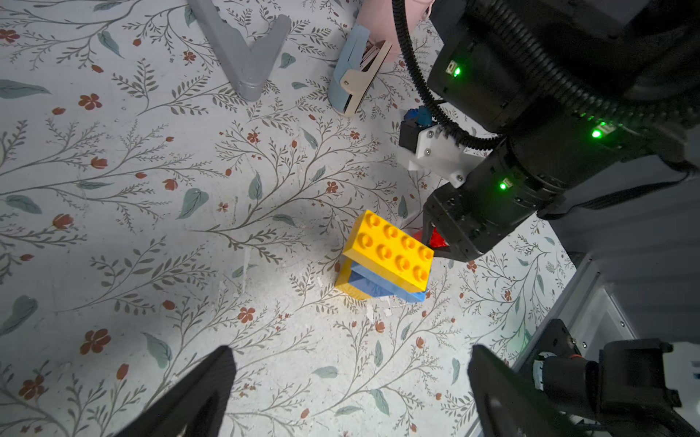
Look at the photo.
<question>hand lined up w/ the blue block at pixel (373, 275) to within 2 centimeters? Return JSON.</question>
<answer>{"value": false}</answer>
